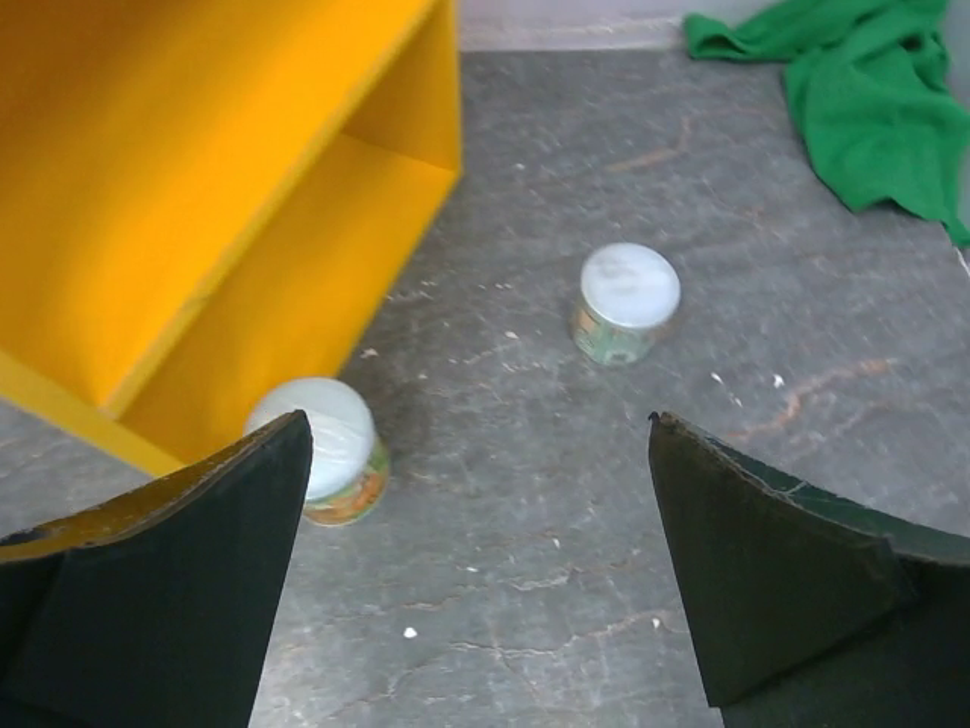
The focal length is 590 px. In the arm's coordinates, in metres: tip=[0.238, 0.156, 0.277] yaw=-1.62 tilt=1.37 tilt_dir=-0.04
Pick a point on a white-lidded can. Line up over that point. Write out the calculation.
White-lidded can: pixel (628, 304)
Going straight down, the gripper lands at: (488, 579)
Gap right in the picture ≈ 0.096 m
Gap up in the picture ≈ 0.168 m
Picture right, in the arm's axes = (cos(yaw), sin(yaw)) = (cos(-1.62), sin(-1.62)) = (-0.049, -0.999)
Picture up, in the arm's axes = (-sin(yaw), cos(yaw)) = (0.999, -0.049)
Move = gap right × picture right + gap up × picture up = 0.096 × (-0.049, -0.999) + 0.168 × (0.999, -0.049) = (0.163, -0.104) m
New position = tip + move = (0.238, 0.156) + (0.163, -0.104) = (0.401, 0.052) m
Length of the move = √(0.163² + (-0.104)²) = 0.193 m
Lined up before moving (within 0.02 m)? 0.193 ≥ 0.02, so no
